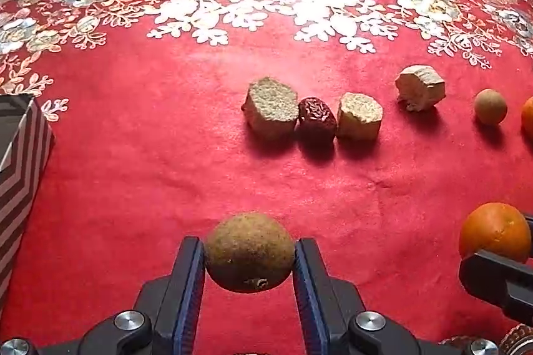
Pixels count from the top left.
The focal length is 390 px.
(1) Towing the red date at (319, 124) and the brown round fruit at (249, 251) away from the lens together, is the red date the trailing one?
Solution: no
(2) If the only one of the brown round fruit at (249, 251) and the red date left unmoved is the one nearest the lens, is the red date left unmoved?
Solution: no
